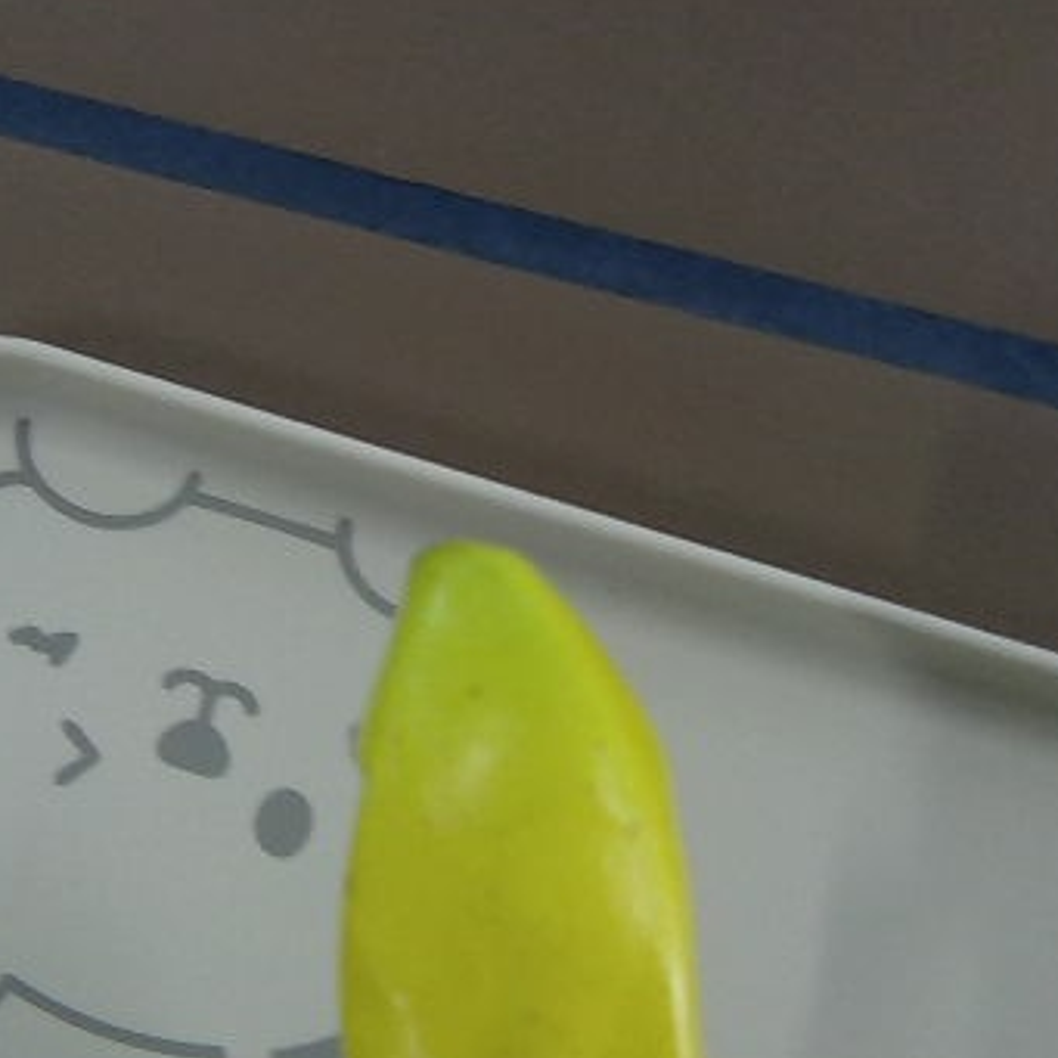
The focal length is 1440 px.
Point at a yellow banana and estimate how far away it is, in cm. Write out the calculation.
Pixel: (522, 944)
Endpoints: (346, 927), (690, 884)
Size in the image = √((690 − 346)² + (927 − 884)²) = 347 px
Real size ≈ 3.4 cm
Distance = focal length × real size / size in the image = 1440 × 3.4 / 347 = 14.1 cm
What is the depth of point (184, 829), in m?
0.228
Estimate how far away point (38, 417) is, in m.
0.234
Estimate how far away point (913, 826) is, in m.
0.221
